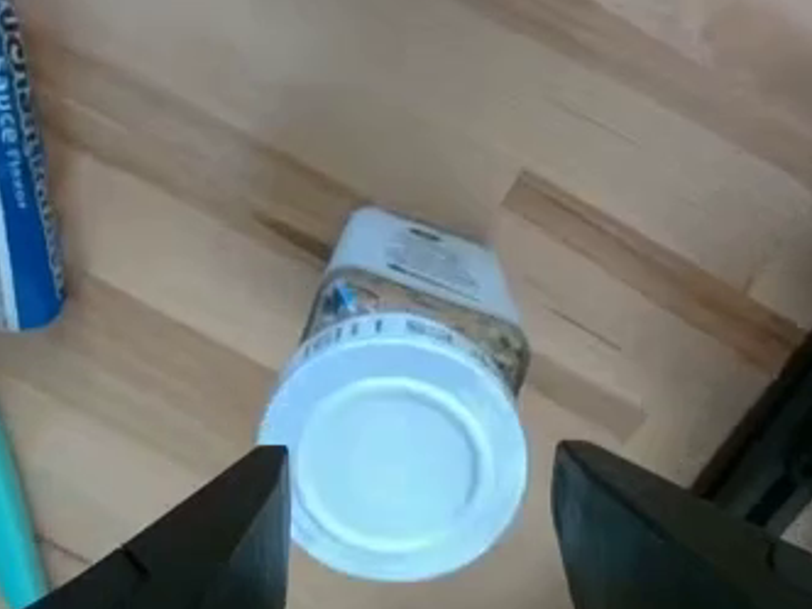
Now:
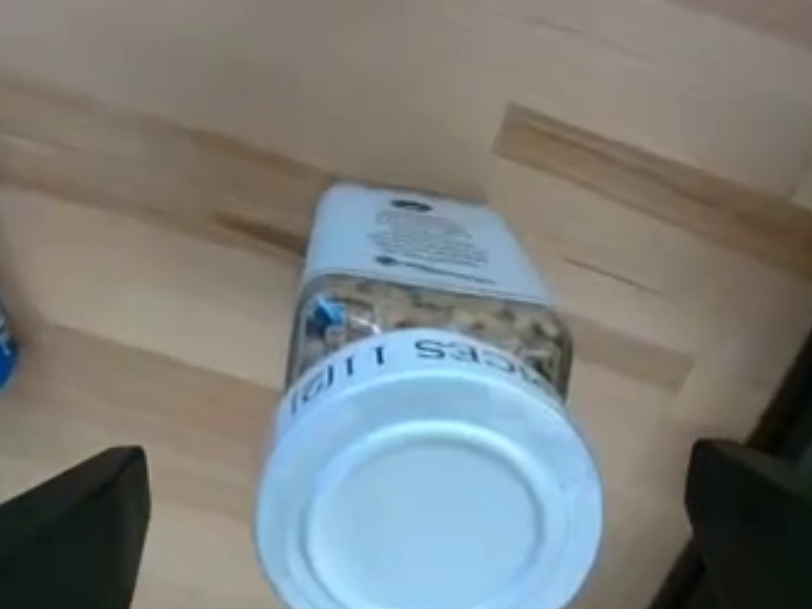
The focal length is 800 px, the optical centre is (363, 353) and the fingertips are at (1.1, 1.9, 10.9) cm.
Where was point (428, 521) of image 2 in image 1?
[390, 458]
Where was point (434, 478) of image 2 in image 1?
[401, 424]
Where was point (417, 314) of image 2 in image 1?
[412, 308]
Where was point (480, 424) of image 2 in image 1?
[443, 389]
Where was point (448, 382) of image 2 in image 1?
[426, 353]
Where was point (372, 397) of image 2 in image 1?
[367, 353]
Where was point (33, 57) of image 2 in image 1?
[136, 54]
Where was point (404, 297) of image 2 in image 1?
[406, 294]
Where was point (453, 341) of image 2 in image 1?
[436, 327]
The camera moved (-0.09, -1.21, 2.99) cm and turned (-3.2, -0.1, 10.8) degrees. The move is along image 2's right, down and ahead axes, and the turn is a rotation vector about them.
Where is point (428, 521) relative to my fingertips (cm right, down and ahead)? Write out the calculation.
Same point in image 1: (390, 458)
Lens distortion: small
Without the rotation = (390, 458) rotated by (3.2, 0.1, -10.8) degrees = (406, 406)
Parallax in y = 406 - 521 = -115 px
Pixels from centre = 406 - 353 = 53 px
Depth = (focal length × move down - pixels from centre × move ahead) / parallax = (800 × (-1.21) - 53 × 2.99) / (-115) = (-968 - 158.47) / (-115) = -1126.47 / (-115) = 9.8 cm
Right of the camera = (x - centre x) × depth / focal length = (428 - 363) × 9.8 / 800 = 0.8 cm
Down from the camera = (y - centre y) × depth / focal length = (521 - 353) × 9.8 / 800 = 2.1 cm
Offset = (right, down, depth) - fingertips = (0.8, 2.1, 9.8) - (1.1, 1.9, 10.9) = (-0.3, 0.2, -1.1) cm
Between the fingers? yes
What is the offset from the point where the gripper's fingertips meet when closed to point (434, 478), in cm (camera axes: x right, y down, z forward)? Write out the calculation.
Same point in image 1: (401, 424)
Lens distortion: small
Without the rotation = (401, 424) rotated by (3.2, 0.1, -10.8) degrees = (411, 371)
Parallax in y = 371 - 478 = -107 px
Pixels from centre = 371 - 353 = 18 px
Depth = (focal length × move down - pixels from centre × move ahead) / parallax = (800 × (-1.21) - 18 × 2.99) / (-107) = (-968 - 53.82) / (-107) = -1021.82 / (-107) = 9.5 cm
Right of the camera = (x - centre x) × depth / focal length = (434 - 363) × 9.5 / 800 = 0.8 cm
Down from the camera = (y - centre y) × depth / focal length = (478 - 353) × 9.5 / 800 = 1.5 cm
Offset = (right, down, depth) - fingertips = (0.8, 1.5, 9.5) - (1.1, 1.9, 10.9) = (-0.3, -0.4, -1.4) cm
Between the fingers? yes
